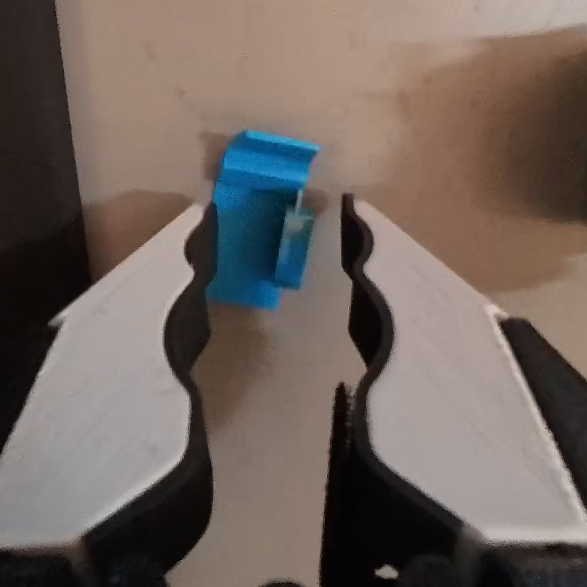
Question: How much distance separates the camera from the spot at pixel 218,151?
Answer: 157 millimeters

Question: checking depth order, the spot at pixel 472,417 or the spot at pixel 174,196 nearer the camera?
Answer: The spot at pixel 472,417

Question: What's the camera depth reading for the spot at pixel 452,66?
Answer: 152 millimeters

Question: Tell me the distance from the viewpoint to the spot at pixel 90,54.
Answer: 144 millimeters

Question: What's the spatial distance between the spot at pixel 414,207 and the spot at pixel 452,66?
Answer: 40 millimeters

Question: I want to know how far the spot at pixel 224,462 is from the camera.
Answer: 201 millimeters

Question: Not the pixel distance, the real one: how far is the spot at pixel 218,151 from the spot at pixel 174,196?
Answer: 18 millimeters

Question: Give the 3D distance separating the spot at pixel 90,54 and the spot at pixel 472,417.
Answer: 128 millimeters

